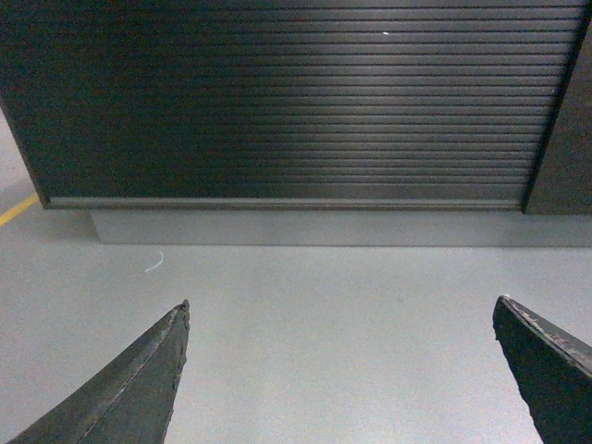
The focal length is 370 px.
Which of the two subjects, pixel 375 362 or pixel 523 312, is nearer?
pixel 523 312

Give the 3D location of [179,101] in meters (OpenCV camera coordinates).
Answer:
(-0.291, -0.302, 0.875)

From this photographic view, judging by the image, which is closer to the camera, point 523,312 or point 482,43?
point 523,312

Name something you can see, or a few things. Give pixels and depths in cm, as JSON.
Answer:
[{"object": "dark panel", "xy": [566, 139], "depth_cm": 89.7}, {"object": "checkout", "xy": [288, 103], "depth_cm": 88.4}]

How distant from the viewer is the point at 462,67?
840mm

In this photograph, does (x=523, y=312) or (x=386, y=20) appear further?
(x=386, y=20)

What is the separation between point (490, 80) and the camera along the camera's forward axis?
85.5 centimetres

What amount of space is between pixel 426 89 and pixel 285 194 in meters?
0.430

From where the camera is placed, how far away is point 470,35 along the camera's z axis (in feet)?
2.643

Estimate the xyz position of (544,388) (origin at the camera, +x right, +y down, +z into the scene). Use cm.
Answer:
(5.2, 3.5, 8.0)

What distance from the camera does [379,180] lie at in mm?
972

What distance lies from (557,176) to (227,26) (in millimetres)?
878

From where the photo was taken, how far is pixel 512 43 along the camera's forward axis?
2.672 feet

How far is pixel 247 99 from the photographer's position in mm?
875

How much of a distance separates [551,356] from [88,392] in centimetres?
9.4

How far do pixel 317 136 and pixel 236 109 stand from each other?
206mm

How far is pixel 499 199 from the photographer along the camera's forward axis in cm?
100.0

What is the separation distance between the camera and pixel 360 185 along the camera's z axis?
978mm
